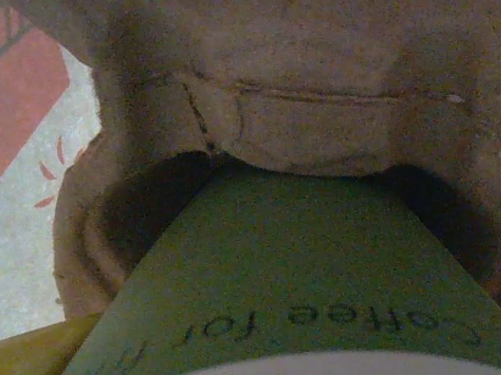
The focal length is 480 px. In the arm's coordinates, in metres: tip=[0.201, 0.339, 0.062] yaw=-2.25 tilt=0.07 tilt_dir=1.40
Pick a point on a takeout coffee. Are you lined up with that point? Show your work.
Takeout coffee: pixel (288, 314)
Where the gripper would land: (335, 193)
Gap right in the picture ≈ -0.002 m
Gap up in the picture ≈ 0.033 m (as if seen from straight overhead; perspective puts the point's pixel below the landing spot)
Picture right, in the arm's axes = (cos(yaw), sin(yaw)) = (cos(-2.25), sin(-2.25)) = (-0.628, -0.778)
Picture up, in the arm's axes = (-sin(yaw), cos(yaw)) = (0.778, -0.628)
Move = gap right × picture right + gap up × picture up = -0.002 × (-0.628, -0.778) + 0.033 × (0.778, -0.628) = (0.027, -0.019) m
New position = tip + move = (0.201, 0.339) + (0.027, -0.019) = (0.228, 0.320) m
Length of the move = √(0.027² + (-0.019)²) = 0.033 m
Lined up (within 0.02 m)? 0.033 ≥ 0.02, so no
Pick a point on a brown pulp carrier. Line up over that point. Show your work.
Brown pulp carrier: pixel (312, 107)
Where the gripper would land: (335, 193)
Gap right in the picture ≈ -0.003 m
Gap up in the picture ≈ 0.042 m
Picture right, in the arm's axes = (cos(yaw), sin(yaw)) = (cos(-2.25), sin(-2.25)) = (-0.628, -0.778)
Picture up, in the arm's axes = (-sin(yaw), cos(yaw)) = (0.778, -0.628)
Move = gap right × picture right + gap up × picture up = -0.003 × (-0.628, -0.778) + 0.042 × (0.778, -0.628) = (0.035, -0.024) m
New position = tip + move = (0.201, 0.339) + (0.035, -0.024) = (0.236, 0.315) m
Length of the move = √(0.035² + (-0.024)²) = 0.042 m
Lined up to begin with (within 0.02 m)? 0.042 ≥ 0.02, so no
